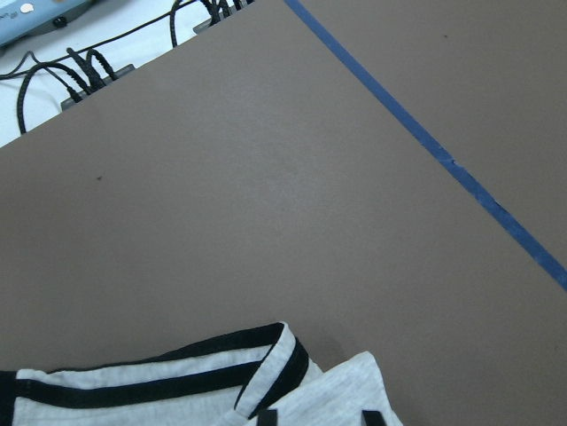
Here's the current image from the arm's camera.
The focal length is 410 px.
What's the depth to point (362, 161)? around 29.7 cm
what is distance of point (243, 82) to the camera around 33.9 cm
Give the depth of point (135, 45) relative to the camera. around 50.8 cm
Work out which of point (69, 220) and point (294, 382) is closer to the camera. point (294, 382)
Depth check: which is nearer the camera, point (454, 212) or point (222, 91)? point (454, 212)
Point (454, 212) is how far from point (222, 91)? around 20.2 cm
